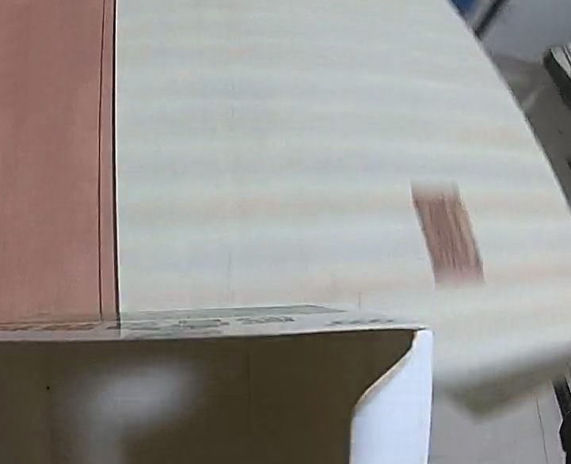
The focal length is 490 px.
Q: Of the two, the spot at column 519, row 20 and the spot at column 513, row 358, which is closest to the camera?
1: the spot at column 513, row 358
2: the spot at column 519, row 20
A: 1
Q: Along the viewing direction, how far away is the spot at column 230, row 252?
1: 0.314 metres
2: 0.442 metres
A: 1
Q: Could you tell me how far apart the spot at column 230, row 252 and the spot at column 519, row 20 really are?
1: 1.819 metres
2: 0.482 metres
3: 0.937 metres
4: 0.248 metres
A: 1
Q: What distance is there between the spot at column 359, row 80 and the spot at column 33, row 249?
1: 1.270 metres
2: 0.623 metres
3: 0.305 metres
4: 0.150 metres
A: 3
